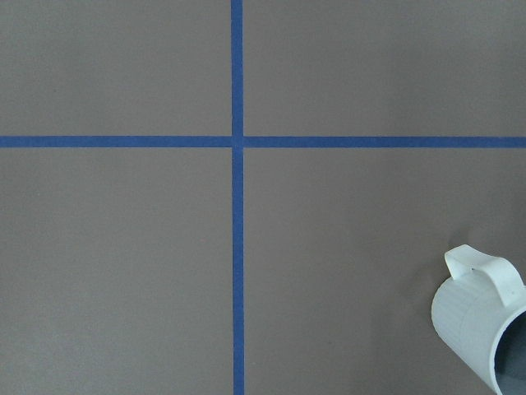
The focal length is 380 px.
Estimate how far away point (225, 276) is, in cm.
34.5
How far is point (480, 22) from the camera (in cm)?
33.2
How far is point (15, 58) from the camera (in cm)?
32.8
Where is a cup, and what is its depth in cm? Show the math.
Pixel: (481, 316)
Opposite edges: (478, 251), (478, 376)
Apparent size = 376 − 251 = 125 px
True size ≈ 9.2 cm
Depth = focal length × true size ÷ apparent size = 380 × 9.2 ÷ 125 = 28.0 cm
